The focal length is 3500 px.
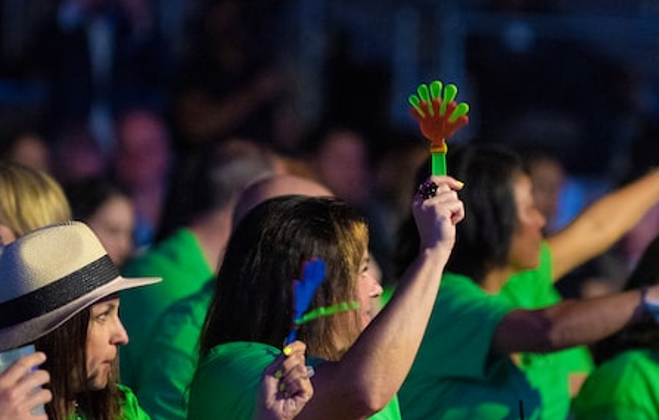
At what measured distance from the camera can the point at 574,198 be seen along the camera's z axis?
67.4 ft

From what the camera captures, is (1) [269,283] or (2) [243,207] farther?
(2) [243,207]

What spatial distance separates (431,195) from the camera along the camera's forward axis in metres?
7.80

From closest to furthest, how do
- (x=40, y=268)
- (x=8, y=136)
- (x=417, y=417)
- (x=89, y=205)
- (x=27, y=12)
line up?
(x=40, y=268)
(x=417, y=417)
(x=89, y=205)
(x=8, y=136)
(x=27, y=12)

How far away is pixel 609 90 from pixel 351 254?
13597 mm

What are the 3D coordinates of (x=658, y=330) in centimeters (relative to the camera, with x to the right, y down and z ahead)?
(101, 37, 1078)

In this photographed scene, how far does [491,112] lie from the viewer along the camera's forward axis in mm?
21717

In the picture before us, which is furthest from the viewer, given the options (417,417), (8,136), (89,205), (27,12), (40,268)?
(27,12)

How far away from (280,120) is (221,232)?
9078mm

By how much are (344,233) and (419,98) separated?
37cm

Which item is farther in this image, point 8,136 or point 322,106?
point 322,106

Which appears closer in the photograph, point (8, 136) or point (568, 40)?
point (8, 136)

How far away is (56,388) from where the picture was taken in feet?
25.4

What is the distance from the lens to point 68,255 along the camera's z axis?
301 inches

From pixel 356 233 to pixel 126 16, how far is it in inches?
509

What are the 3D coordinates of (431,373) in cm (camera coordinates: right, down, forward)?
(30, 49, 1046)

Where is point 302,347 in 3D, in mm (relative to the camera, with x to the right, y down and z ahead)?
(-56, 290, 7398)

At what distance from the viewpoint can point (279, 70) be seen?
21.9m

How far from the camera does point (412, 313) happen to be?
7.51m

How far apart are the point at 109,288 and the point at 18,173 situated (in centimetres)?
326

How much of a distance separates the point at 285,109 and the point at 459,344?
11495mm

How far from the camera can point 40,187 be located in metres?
10.9

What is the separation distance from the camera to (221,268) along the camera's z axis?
27.3 feet
